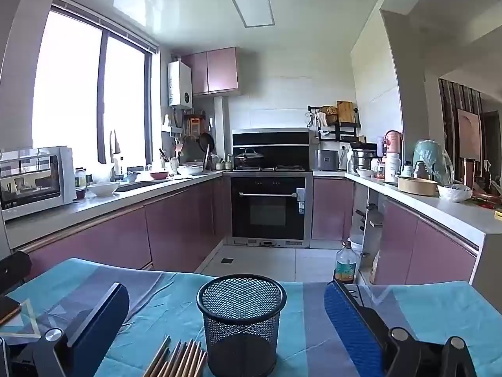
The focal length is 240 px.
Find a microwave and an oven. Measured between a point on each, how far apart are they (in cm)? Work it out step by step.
Microwave: at (35, 179), depth: about 70.9 cm
Oven: at (270, 205), depth: about 238.4 cm
Offset in the image plane: about 118.7 cm
Depth offset = 238.4 - 70.9 = 167.5 cm
Total distance = sqrt(offset in the image plane^2 + depth offset^2) = sqrt(118.7^2 + 167.5^2) = 205.3 cm
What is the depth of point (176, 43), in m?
2.105
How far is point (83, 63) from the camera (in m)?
1.321
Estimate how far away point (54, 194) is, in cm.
79.7
